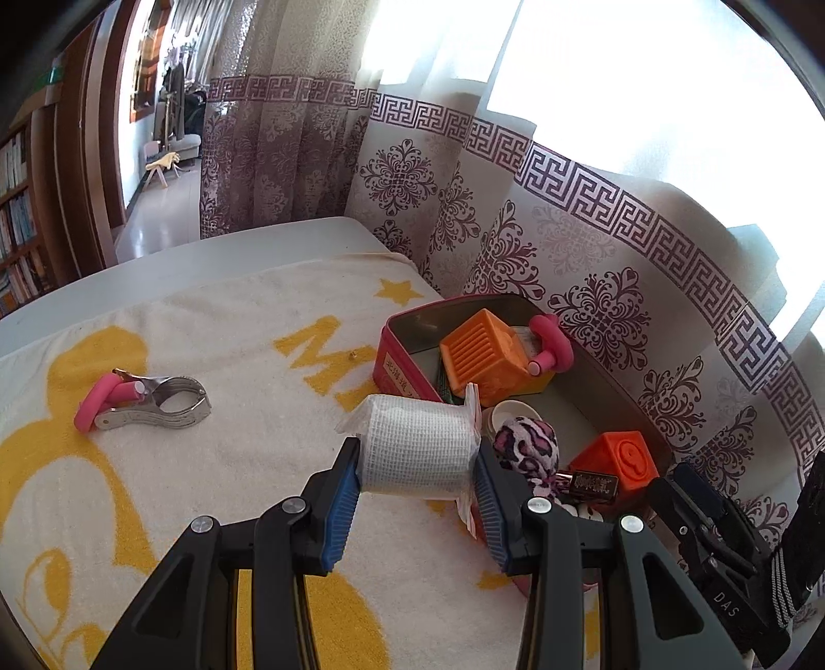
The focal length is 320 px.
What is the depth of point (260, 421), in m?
0.22
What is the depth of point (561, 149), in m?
0.21
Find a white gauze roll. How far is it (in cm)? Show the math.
Position in the image: (419, 447)
Edge pixels: (360, 452), (479, 440)
Apparent span = √((479 - 360)² + (452 - 440)²) = 120 px
True span ≈ 4.2 cm
Distance from the camera = focal length × true span / apparent span = 320 × 4.2 / 120 = 11.2 cm
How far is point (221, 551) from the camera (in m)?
0.06
